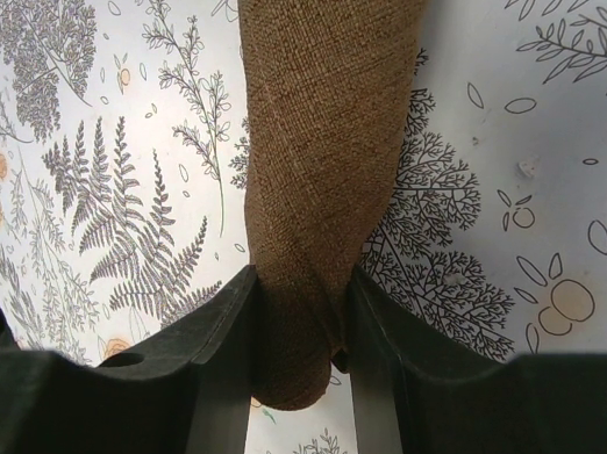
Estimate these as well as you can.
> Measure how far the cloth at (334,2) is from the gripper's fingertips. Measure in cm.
8 cm
